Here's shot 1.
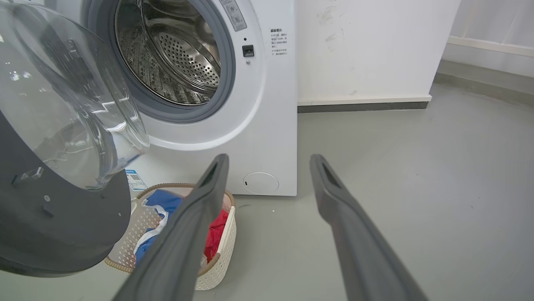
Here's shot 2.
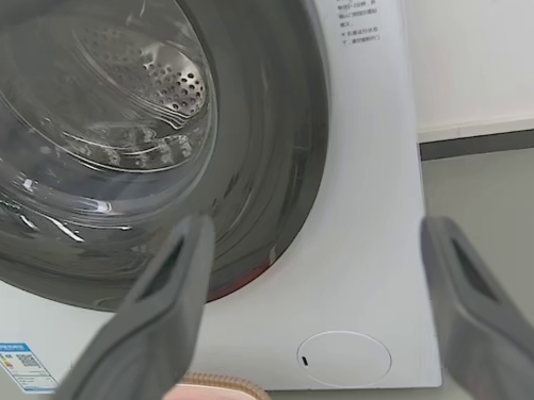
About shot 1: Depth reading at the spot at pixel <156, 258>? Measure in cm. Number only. 6
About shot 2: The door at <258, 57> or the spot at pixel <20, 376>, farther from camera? spot at pixel <20, 376>
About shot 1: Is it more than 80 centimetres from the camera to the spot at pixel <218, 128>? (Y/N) N
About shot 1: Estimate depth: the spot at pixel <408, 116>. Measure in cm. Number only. 101
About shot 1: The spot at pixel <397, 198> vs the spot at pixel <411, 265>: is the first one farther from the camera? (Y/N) Y
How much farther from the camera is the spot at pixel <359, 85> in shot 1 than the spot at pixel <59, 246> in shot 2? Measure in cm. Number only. 44
